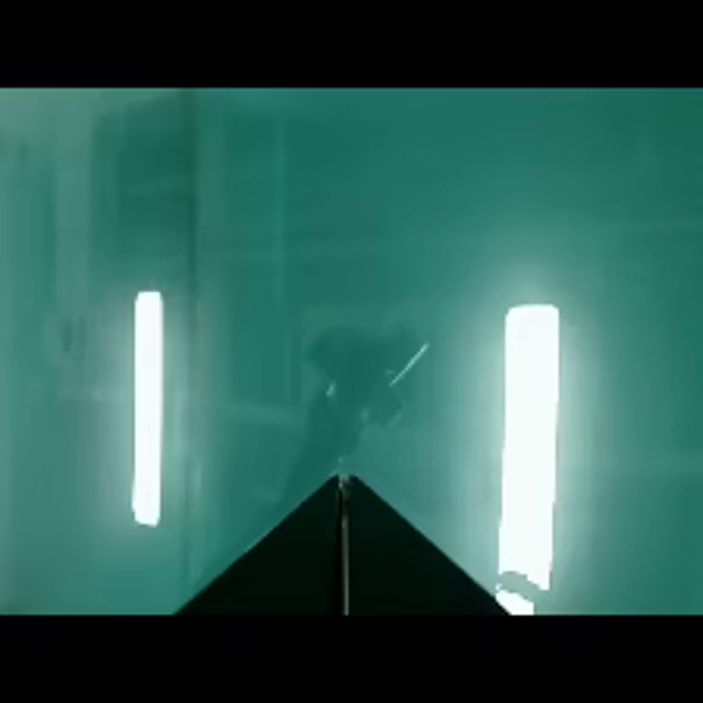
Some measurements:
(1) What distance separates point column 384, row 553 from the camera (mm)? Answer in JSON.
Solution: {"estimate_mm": 127}
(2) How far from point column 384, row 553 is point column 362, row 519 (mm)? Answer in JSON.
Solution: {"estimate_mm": 17}
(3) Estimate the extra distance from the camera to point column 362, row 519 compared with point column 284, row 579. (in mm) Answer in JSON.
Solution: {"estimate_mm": 28}
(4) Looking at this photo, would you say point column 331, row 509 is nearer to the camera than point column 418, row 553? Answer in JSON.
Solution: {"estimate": false}
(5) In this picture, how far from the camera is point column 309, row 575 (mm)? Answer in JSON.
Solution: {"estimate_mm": 116}
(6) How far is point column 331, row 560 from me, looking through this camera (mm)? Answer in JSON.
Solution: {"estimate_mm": 124}
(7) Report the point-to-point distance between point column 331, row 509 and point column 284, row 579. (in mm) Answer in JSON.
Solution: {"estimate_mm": 34}
